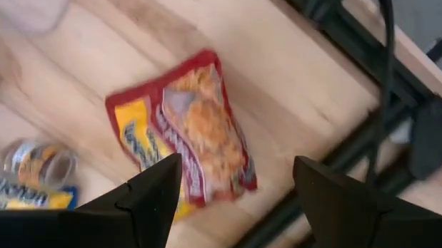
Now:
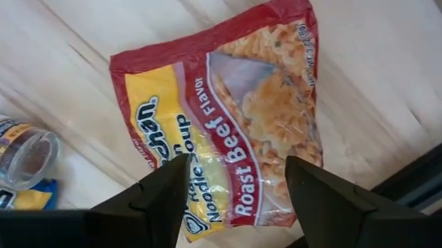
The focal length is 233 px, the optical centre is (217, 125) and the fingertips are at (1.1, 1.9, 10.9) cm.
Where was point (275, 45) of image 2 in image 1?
[197, 83]
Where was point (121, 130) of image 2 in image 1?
[115, 145]
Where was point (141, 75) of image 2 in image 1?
[124, 107]
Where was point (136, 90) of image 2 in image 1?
[122, 117]
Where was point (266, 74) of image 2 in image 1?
[193, 99]
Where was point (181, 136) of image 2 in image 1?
[150, 142]
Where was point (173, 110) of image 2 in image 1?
[144, 127]
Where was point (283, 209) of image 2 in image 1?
[218, 188]
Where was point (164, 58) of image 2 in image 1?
[137, 95]
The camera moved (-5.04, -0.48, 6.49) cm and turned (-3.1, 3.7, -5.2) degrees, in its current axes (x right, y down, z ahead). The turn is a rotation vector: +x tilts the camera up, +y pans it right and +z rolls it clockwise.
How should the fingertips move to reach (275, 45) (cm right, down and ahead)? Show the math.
In image 1: (197, 83)
Lens distortion: small
With the camera's turn undone = (197, 83) rotated by (3.1, -3.7, 5.2) degrees = (186, 67)
Disparity in x = 186 - 275 = -89 px
Pixels from centre = 186 - 217 = -31 px
Depth = (focal length * move right - pixels from centre * move ahead) / disparity = (233 * (-5.04) - (-31) * 6.49) / (-89) = (-1174.32 - (-201.19)) / (-89) = -973.13 / (-89) = 10.9 cm
Right of the camera = (x - centre x) * depth / focal length = (275 - 217) * 10.9 / 233 = 2.7 cm
Down from the camera = (y - centre y) * depth / focal length = (45 - 125) * 10.9 / 233 = -3.7 cm
Offset = (right, down, depth) - fingertips = (2.7, -3.7, 10.9) - (1.1, 1.9, 10.9) = (1.6, -5.6, 0.0) cm
If I closed now, would that point be between the fingertips? no
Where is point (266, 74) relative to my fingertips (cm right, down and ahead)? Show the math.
In image 1: (193, 99)
Lens distortion: small
With the camera's turn undone = (193, 99) rotated by (3.1, -3.7, 5.2) degrees = (181, 83)
Disparity in x = 181 - 266 = -85 px
Pixels from centre = 181 - 217 = -36 px
Depth = (focal length * move right - pixels from centre * move ahead) / disparity = (233 * (-5.04) - (-36) * 6.49) / (-85) = (-1174.32 - (-233.64)) / (-85) = -940.68 / (-85) = 11.1 cm
Right of the camera = (x - centre x) * depth / focal length = (266 - 217) * 11.1 / 233 = 2.3 cm
Down from the camera = (y - centre y) * depth / focal length = (74 - 125) * 11.1 / 233 = -2.4 cm
Offset = (right, down, depth) - fingertips = (2.3, -2.4, 11.1) - (1.1, 1.9, 10.9) = (1.2, -4.3, 0.2) cm
If I closed now, would that point be between the fingertips? no
